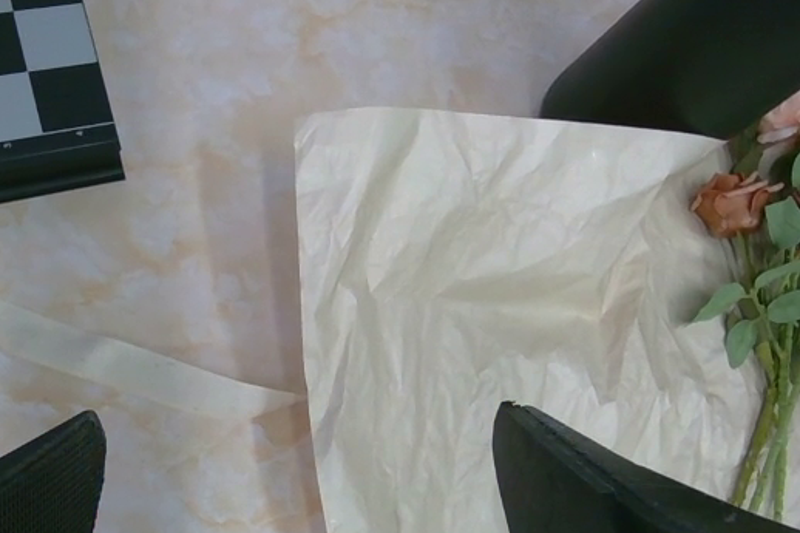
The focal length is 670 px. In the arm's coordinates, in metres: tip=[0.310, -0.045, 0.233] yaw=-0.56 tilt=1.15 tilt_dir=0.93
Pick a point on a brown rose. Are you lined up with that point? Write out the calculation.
Brown rose: at (731, 201)
Where the gripper would land, going straight down: (235, 480)
Gap right in the image ≈ 0.299 m
Gap up in the image ≈ 0.170 m
Image right, in the arm's axes = (cos(yaw), sin(yaw)) = (cos(-0.56), sin(-0.56)) = (0.847, -0.531)
Image up, in the arm's axes = (-sin(yaw), cos(yaw)) = (0.531, 0.847)
Move = gap right × image right + gap up × image up = 0.299 × (0.847, -0.531) + 0.170 × (0.531, 0.847) = (0.344, -0.015) m
Target = tip + move = (0.310, -0.045) + (0.344, -0.015) = (0.654, -0.060) m
Length of the move = √(0.344² + (-0.015)²) = 0.344 m
Lined up (within 0.02 m)? 0.344 ≥ 0.02, so no
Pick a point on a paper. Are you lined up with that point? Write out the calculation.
Paper: at (516, 266)
Where the gripper would land, going straight down: (235, 480)
Gap right in the image ≈ 0.142 m
Gap up in the image ≈ 0.110 m
Image right, in the arm's axes = (cos(yaw), sin(yaw)) = (cos(-0.56), sin(-0.56)) = (0.847, -0.531)
Image up, in the arm's axes = (-sin(yaw), cos(yaw)) = (0.531, 0.847)
Move = gap right × image right + gap up × image up = 0.142 × (0.847, -0.531) + 0.110 × (0.531, 0.847) = (0.179, 0.018) m
Target = tip + move = (0.310, -0.045) + (0.179, 0.018) = (0.489, -0.027) m
Length of the move = √(0.179² + 0.018²) = 0.180 m
Lined up (within 0.02 m)? 0.180 ≥ 0.02, so no
